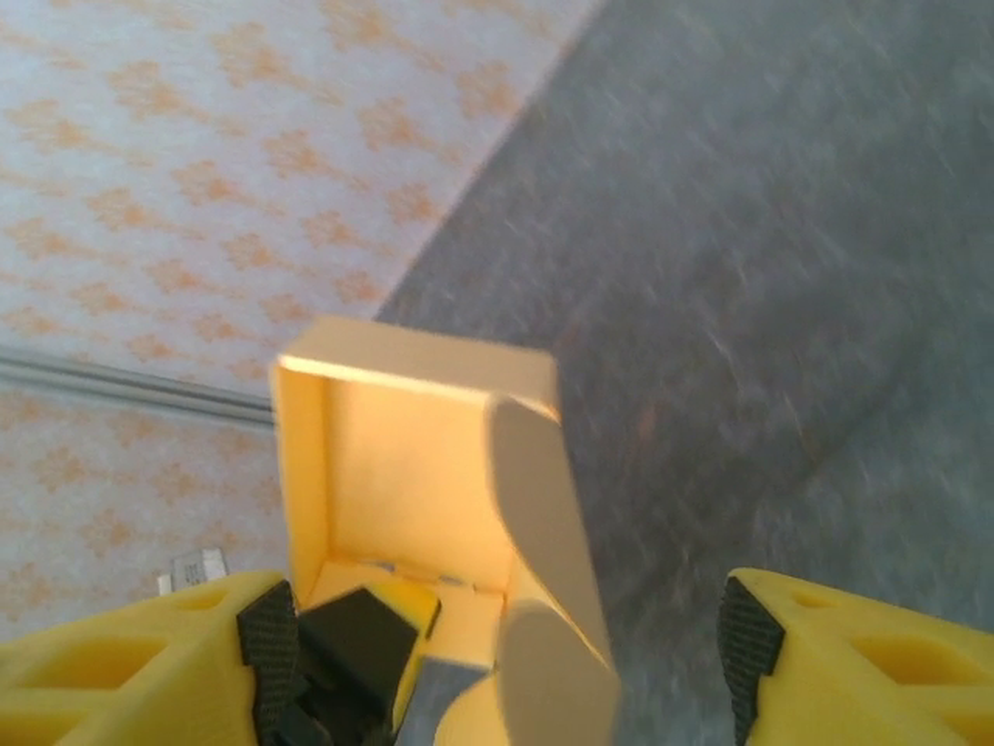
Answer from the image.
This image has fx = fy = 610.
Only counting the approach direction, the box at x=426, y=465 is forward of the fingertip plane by 6.4 inches.
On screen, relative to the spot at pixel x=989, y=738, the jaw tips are higher.
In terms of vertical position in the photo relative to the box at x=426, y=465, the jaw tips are further down.
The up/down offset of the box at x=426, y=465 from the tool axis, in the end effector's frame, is 3.5 inches down.
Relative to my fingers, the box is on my left.
